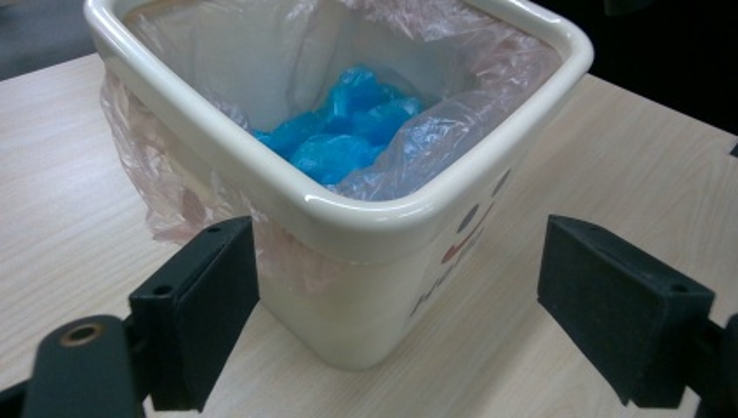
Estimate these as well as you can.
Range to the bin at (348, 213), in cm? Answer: It's about 9.8cm away.
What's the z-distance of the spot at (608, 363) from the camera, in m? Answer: It's 0.074m away.
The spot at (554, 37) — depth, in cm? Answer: Approximately 17.1cm.
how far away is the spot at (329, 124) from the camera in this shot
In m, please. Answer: 0.237m or so.
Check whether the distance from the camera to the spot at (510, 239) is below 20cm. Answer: No.
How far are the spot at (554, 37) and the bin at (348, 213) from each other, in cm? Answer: Straight line: 14.1cm.
